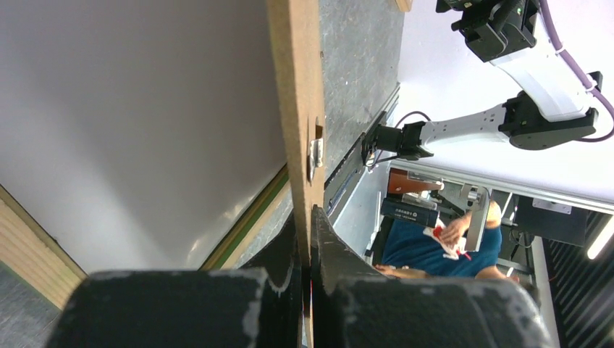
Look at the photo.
> From this vantage point, how far off is the point at (x=22, y=168), in centimeters? Reply in plain English.
In camera coordinates, the point at (x=22, y=168) has a depth of 15.0 cm.
> From this vantage point, how far off is the point at (x=455, y=83), in centimeters? Reply in plain English.
In camera coordinates, the point at (x=455, y=83) has a depth of 95.3 cm.
> From this vantage point, how far off is the point at (x=259, y=40), in centimeters? Reply in plain English.
In camera coordinates, the point at (x=259, y=40) has a depth of 29.8 cm.
> From this vantage point, how far off is the point at (x=182, y=190), in centimeters? Reply in plain English.
In camera coordinates, the point at (x=182, y=190) has a depth of 25.0 cm.
> From this vantage point, how far off is the point at (x=561, y=275), in centimeters? Reply in plain English.
In camera coordinates, the point at (x=561, y=275) has a depth of 400.4 cm.
> From this vantage point, how far off is the point at (x=586, y=53), in centimeters? Reply in plain English.
In camera coordinates, the point at (x=586, y=53) has a depth of 78.7 cm.
